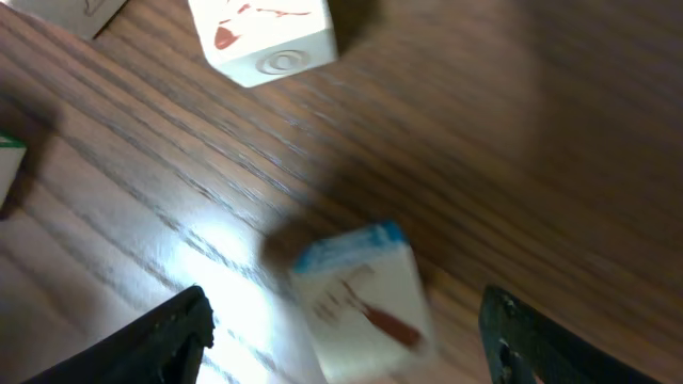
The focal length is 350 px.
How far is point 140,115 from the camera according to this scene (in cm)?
11.5

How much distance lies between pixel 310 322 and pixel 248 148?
0.06 meters

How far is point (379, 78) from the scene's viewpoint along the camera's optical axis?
11.0 centimetres

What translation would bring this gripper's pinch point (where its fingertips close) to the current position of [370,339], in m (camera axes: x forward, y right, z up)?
(-0.008, 0.008, -0.003)

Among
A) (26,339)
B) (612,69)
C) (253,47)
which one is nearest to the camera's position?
(253,47)

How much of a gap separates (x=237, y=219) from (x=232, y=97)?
4.0 centimetres

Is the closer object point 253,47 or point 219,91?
point 253,47

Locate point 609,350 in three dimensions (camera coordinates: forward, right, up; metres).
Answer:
(0.113, 0.089, -0.053)

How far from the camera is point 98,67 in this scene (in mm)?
115

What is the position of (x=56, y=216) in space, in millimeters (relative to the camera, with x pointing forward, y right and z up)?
(121, -100, -9)

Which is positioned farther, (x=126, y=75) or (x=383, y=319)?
(x=126, y=75)

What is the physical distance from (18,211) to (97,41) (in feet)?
0.22

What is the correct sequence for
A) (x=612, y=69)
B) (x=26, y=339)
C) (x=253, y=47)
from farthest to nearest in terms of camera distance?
1. (x=26, y=339)
2. (x=612, y=69)
3. (x=253, y=47)

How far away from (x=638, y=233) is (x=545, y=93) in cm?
5.4

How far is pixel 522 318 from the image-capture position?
0.253 ft

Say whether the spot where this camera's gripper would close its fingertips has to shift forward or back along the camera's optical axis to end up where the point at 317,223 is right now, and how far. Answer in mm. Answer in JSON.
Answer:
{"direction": "forward", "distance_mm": 20}

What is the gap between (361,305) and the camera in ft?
0.28

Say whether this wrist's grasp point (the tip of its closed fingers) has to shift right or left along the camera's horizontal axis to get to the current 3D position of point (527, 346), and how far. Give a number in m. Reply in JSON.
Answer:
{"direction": "right", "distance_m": 0.040}

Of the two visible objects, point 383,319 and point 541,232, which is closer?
point 383,319

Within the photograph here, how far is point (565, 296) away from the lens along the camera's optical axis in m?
0.11

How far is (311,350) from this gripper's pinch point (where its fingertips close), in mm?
33

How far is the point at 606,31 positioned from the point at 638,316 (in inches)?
3.57

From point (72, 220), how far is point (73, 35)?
0.206ft

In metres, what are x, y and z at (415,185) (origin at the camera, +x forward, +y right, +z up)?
(0.112, 0.025, 0.002)

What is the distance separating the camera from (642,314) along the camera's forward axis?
0.11 metres

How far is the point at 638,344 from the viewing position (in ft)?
0.37

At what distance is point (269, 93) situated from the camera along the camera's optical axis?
11.2cm
